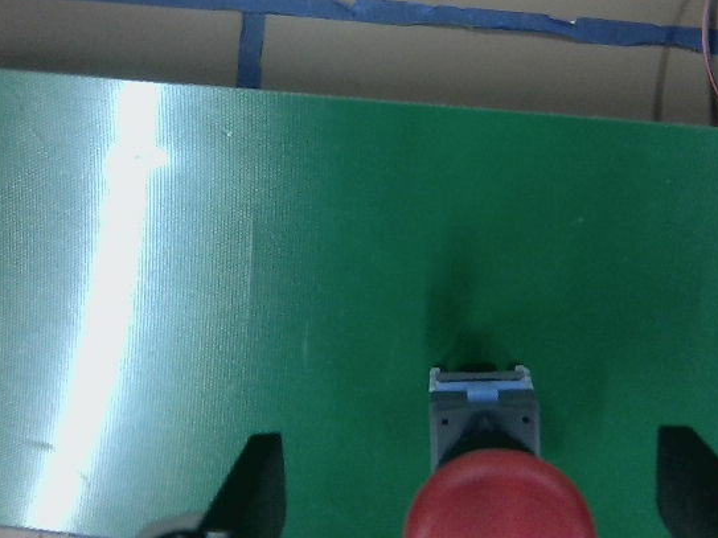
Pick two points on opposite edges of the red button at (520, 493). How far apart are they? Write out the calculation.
Actual size: about 4.2 cm
Edges: (418, 493), (579, 493)
Size in the image = 579 - 418 = 161 px
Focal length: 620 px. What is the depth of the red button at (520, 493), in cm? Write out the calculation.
Distance = focal length * actual size / size in the image = 620 * 4.2 / 161 = 16.2 cm
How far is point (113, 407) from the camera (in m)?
0.199
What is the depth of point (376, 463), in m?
0.196
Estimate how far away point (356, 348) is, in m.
0.195
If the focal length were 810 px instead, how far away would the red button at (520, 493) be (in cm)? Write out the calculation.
Distance = focal length * actual size / size in the image = 810 * 4.2 / 161 = 21.1 cm
